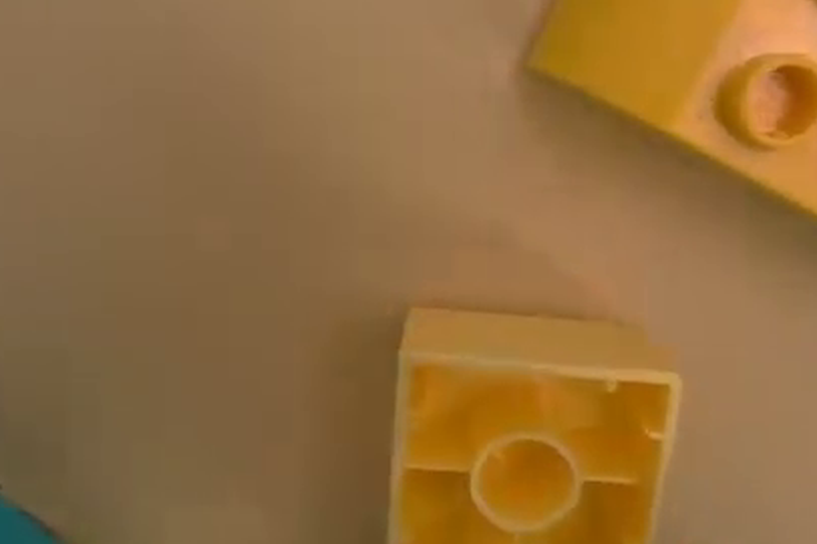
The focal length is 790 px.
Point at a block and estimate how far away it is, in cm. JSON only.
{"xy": [536, 424], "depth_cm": 9.6}
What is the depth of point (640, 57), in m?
0.085
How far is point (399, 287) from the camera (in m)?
0.112
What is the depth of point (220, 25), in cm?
10.3
